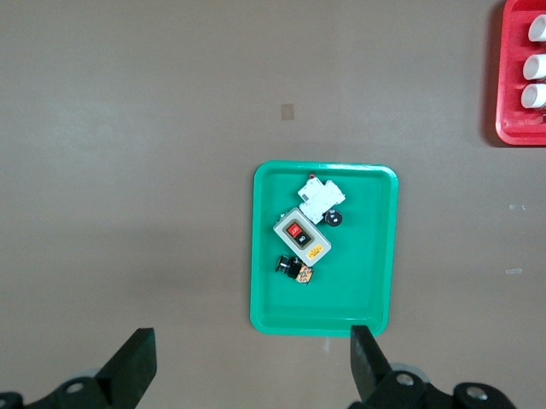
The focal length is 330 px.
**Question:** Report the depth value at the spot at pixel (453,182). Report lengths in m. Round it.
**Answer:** The spot at pixel (453,182) sits about 0.62 metres away.

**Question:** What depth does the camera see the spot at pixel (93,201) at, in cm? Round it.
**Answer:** Looks like 63 centimetres.

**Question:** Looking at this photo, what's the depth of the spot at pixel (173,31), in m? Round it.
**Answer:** Approximately 0.60 metres.

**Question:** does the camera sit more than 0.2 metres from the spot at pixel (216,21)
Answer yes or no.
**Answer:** Yes

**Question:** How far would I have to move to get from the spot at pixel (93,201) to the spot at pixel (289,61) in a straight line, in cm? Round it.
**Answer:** It comes to 46 centimetres.

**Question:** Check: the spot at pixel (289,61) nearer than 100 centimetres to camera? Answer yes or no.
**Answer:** Yes

